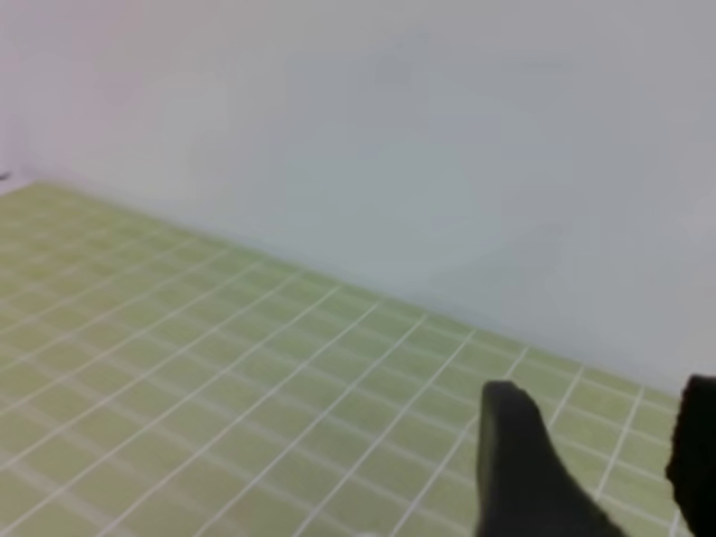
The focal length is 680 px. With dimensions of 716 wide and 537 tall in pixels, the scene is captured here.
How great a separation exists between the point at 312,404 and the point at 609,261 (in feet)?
0.848

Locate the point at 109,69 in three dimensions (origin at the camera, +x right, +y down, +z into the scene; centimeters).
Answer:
(-25.3, -23.1, 73.2)

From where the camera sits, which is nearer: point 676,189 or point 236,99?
point 676,189

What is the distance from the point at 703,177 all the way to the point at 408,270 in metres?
0.258

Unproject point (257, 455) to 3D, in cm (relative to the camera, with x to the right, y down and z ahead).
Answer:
(-6.0, 11.5, 46.4)

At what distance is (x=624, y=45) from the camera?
468 millimetres

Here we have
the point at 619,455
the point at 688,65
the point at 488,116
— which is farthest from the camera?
the point at 488,116

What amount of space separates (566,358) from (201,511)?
33.4cm

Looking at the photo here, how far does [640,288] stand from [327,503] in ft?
0.974

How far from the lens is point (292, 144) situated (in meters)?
0.650

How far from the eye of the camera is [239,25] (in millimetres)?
620

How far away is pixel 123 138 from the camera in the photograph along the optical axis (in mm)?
770

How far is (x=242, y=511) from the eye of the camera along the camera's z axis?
423mm

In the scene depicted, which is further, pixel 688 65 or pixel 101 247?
pixel 101 247

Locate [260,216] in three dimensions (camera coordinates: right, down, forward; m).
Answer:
(-0.090, -0.074, 0.712)

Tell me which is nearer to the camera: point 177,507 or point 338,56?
point 177,507

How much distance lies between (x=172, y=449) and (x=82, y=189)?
0.495 metres

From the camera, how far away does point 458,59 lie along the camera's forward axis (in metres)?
0.531

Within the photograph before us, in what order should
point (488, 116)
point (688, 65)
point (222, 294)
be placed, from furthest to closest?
point (222, 294) → point (488, 116) → point (688, 65)

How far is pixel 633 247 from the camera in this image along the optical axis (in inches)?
20.68

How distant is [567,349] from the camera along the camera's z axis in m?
0.590

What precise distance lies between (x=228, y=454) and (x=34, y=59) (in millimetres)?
569

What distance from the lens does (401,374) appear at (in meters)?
0.553
